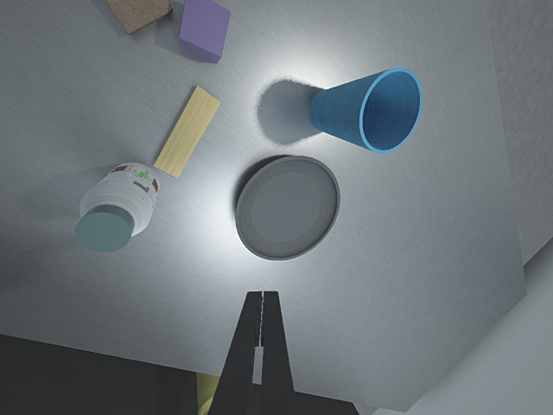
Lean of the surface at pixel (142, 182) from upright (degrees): 0 deg
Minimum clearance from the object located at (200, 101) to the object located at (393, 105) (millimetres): 106 millimetres
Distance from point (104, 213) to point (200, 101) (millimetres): 141 millimetres
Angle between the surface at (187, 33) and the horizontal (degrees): 0 deg
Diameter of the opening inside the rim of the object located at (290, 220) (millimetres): 147 millimetres
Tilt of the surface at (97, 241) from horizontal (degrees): 0 deg
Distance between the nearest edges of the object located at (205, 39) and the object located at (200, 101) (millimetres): 26 millimetres
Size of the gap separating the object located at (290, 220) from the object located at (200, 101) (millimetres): 68 millimetres
